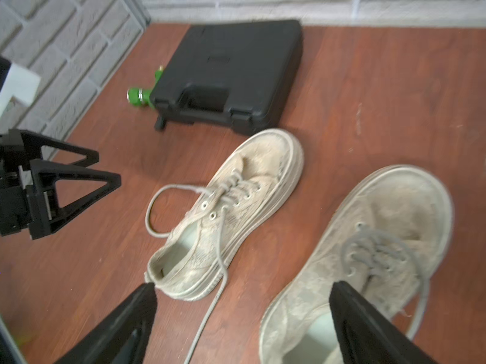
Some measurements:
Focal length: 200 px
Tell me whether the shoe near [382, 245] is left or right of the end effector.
right
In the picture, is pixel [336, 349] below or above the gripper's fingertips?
below
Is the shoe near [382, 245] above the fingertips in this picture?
yes
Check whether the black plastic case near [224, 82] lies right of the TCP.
no
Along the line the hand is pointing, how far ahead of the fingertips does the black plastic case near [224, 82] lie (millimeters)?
278 millimeters
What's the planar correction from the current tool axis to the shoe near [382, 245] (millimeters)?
right: 127 millimeters; down: 49 millimeters
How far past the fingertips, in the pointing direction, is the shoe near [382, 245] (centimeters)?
8.2 centimeters
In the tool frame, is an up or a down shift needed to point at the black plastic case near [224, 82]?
up
